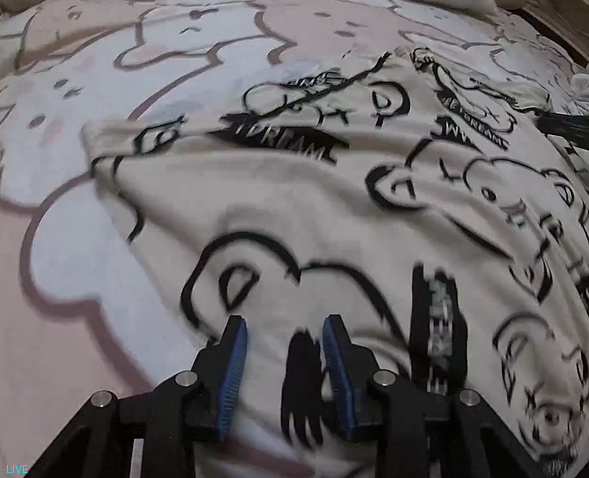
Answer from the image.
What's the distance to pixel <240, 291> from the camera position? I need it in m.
0.124 m
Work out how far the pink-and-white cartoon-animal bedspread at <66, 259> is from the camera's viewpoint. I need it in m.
0.124 m
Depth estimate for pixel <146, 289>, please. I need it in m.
0.121 m
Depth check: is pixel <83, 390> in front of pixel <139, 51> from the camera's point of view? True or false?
true
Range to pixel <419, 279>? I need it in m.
0.128 m
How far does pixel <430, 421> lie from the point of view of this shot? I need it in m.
0.062 m
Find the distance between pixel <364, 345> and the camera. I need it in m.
0.114 m
